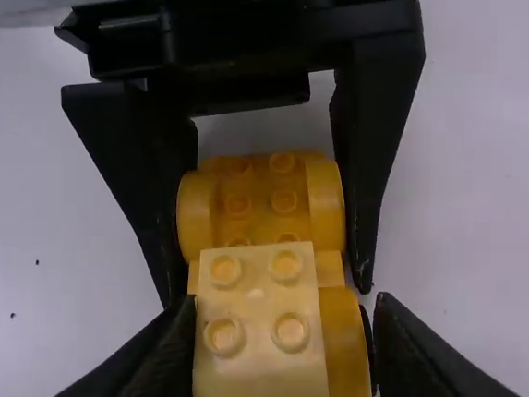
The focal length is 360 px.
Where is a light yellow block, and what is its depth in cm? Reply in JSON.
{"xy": [259, 345], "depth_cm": 8.7}
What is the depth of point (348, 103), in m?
0.107
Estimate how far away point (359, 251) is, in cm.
11.6
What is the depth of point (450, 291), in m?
0.129
